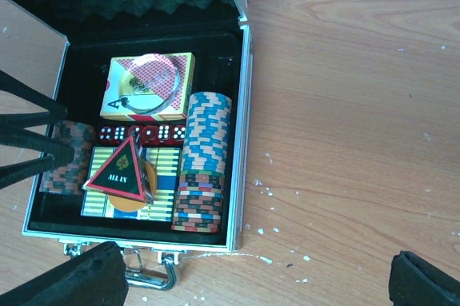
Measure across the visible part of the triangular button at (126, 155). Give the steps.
True size: about 5.6 cm
Opposite edges: (117, 195), (132, 133)
Apparent size = sqrt((132 - 117)^2 + (195 - 133)^2) = 64 px
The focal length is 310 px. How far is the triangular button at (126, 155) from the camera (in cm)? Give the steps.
Distance from the camera = focal length * true size / apparent size = 310 * 5.6 / 64 = 27.1 cm
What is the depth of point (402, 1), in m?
0.300
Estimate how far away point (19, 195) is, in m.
0.339
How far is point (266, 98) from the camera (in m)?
0.305
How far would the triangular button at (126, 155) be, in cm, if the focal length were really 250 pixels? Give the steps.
Distance from the camera = focal length * true size / apparent size = 250 * 5.6 / 64 = 21.9 cm
